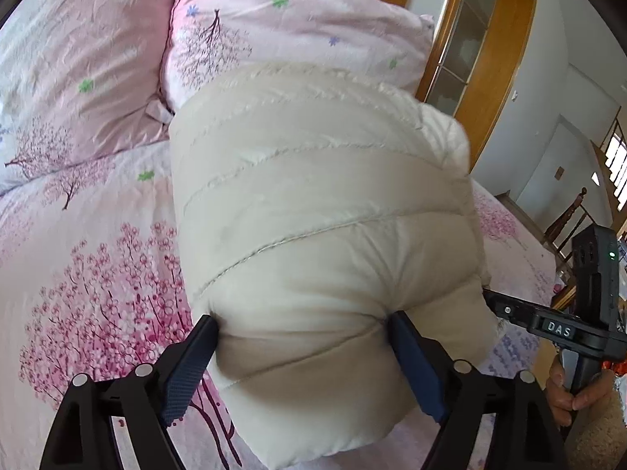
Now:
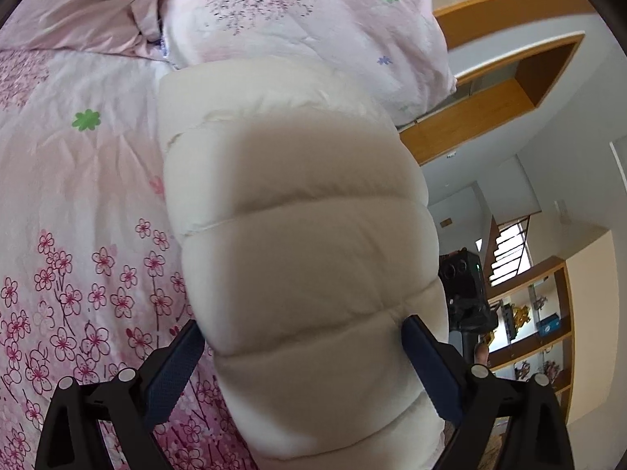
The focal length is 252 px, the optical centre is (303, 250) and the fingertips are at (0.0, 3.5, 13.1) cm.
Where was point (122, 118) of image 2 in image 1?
[168, 168]
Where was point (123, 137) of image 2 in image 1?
[169, 176]
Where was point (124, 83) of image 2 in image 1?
[165, 153]
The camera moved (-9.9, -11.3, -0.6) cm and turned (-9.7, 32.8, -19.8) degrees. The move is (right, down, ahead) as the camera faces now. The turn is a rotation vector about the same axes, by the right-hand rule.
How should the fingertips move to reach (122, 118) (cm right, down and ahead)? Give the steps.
Match in image 1: (168, 168)
Lens distortion: large, but it has little effect on this depth
Without the rotation = (168, 168) rotated by (9.7, -32.8, 19.8) degrees = (-92, -95)
Disparity in x = -92 − 122 = -214 px
Pixels from centre = -92 − 303 = -395 px
Depth = (focal length × move right − pixels from centre × move ahead) ÷ disparity = (252 × (-9.9) − (-395) × (-0.6)) ÷ (-214) = (-2494.8 − 237) ÷ (-214) = -2731.8 ÷ (-214) = 12.8 cm
Right of the camera ≈ -13.1 cm
Down from the camera ≈ -9.5 cm
Offset = (right, down, depth) − fingertips = (-13.1, -9.5, 12.8) − (0.0, 3.5, 13.1) = (-13.1, -13.0, -0.3) cm
Between the fingers? no
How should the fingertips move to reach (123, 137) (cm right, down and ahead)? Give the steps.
Match in image 1: (169, 176)
Lens distortion: large, but it has little effect on this depth
Without the rotation = (169, 176) rotated by (9.7, -32.8, 19.8) degrees = (-93, -77)
Disparity in x = -93 − 123 = -216 px
Pixels from centre = -93 − 303 = -396 px
Depth = (focal length × move right − pixels from centre × move ahead) ÷ disparity = (252 × (-9.9) − (-396) × (-0.6)) ÷ (-216) = (-2494.8 − 237.6) ÷ (-216) = -2732.4 ÷ (-216) = 12.7 cm
Right of the camera ≈ -12.4 cm
Down from the camera ≈ -7.8 cm
Offset = (right, down, depth) − fingertips = (-12.4, -7.8, 12.7) − (0.0, 3.5, 13.1) = (-12.4, -11.3, -0.4) cm
Between the fingers? no
